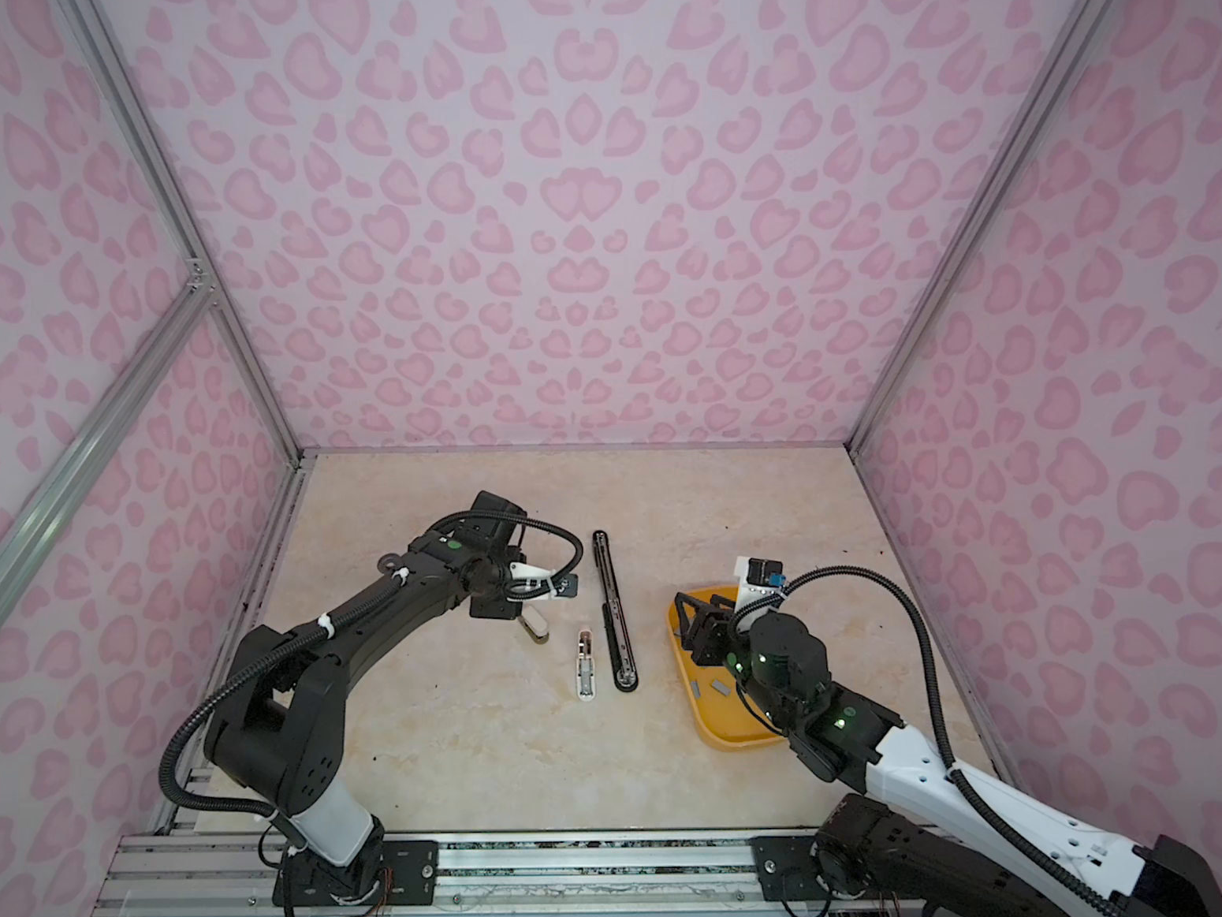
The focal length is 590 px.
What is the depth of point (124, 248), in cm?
79.4
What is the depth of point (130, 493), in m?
0.807
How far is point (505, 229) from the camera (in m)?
0.933
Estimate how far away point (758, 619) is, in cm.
62.2
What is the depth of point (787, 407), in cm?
120.1
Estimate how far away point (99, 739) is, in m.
0.751
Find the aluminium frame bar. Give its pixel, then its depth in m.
(192, 292), 0.911 m
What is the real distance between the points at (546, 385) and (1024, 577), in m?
0.827
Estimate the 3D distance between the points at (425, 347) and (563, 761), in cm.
74.2
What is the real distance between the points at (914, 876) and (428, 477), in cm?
96.2
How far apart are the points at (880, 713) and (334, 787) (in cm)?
53.3
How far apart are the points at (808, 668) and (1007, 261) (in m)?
0.741
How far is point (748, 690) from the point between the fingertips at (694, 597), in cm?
16.5
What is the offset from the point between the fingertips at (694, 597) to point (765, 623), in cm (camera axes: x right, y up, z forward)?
2.7, 0.4, -18.5
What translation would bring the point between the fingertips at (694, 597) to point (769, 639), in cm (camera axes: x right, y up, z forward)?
2.5, -0.9, -20.4
